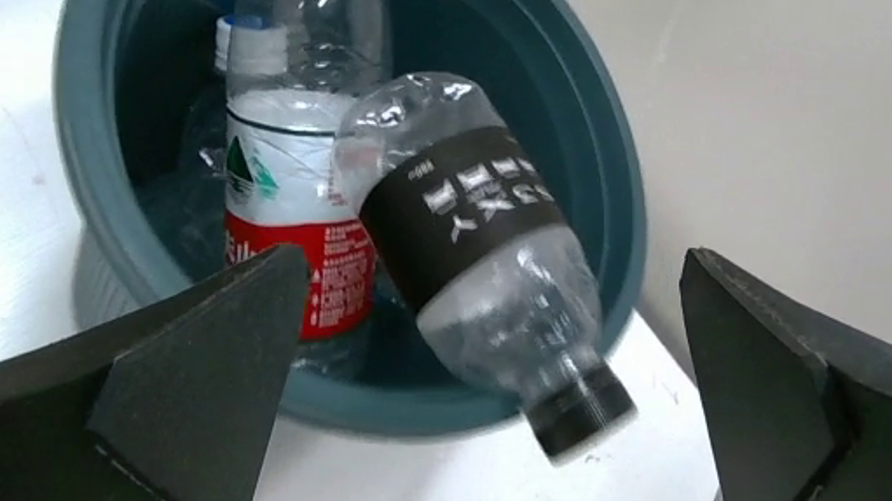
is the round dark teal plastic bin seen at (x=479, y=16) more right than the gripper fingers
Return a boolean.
False
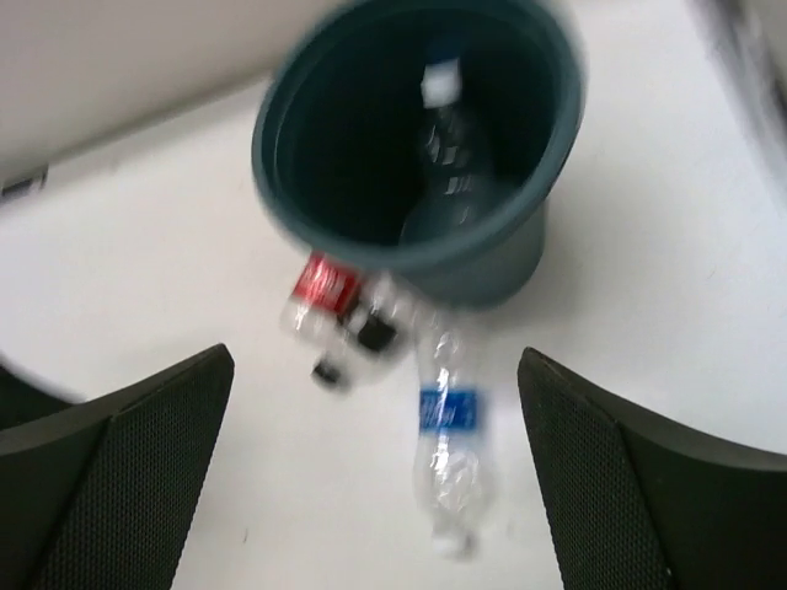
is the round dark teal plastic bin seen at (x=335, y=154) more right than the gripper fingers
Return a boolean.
False
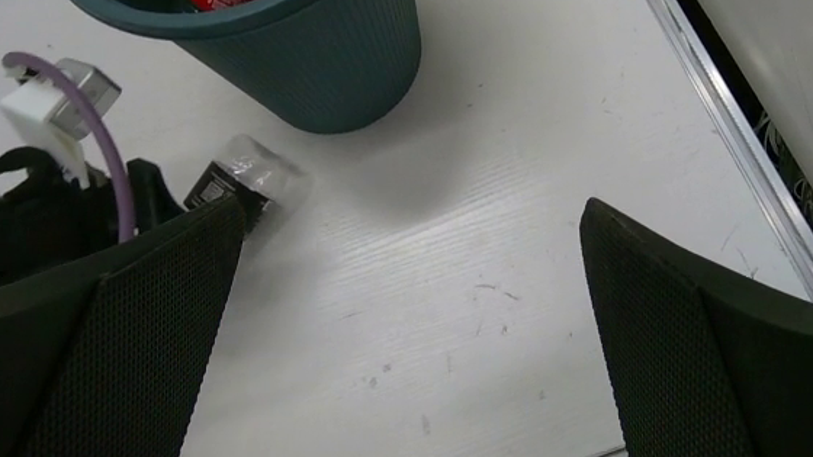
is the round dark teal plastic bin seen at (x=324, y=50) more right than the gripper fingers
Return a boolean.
False
